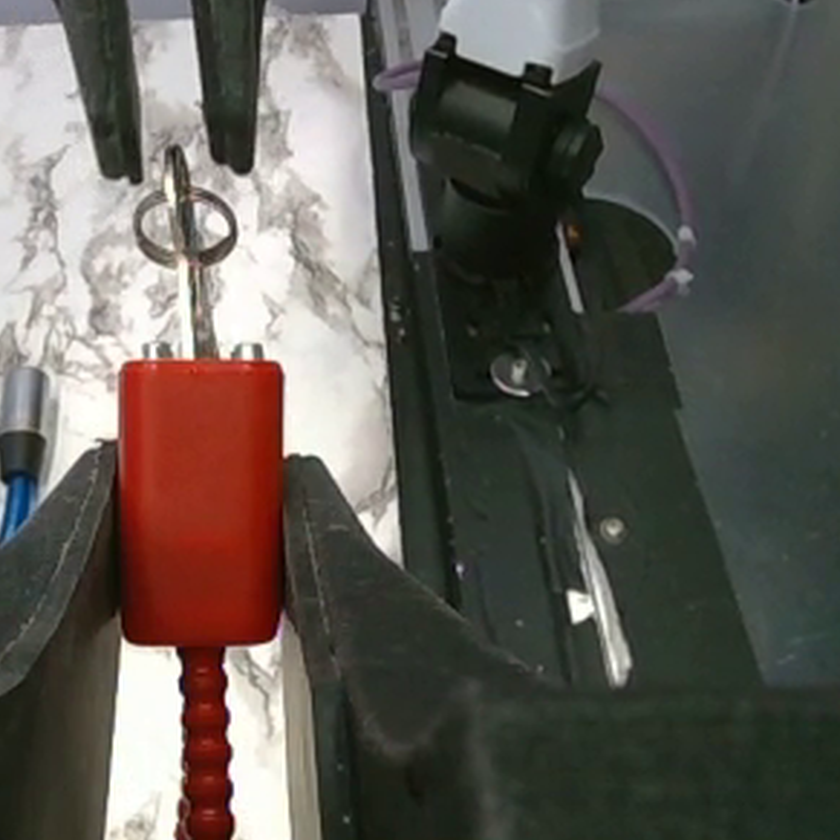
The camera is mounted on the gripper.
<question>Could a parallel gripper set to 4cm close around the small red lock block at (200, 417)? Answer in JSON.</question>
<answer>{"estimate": true}</answer>
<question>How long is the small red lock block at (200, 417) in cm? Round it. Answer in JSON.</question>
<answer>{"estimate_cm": 3}</answer>
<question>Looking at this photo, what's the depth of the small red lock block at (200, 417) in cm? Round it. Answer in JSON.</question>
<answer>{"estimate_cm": 12}</answer>
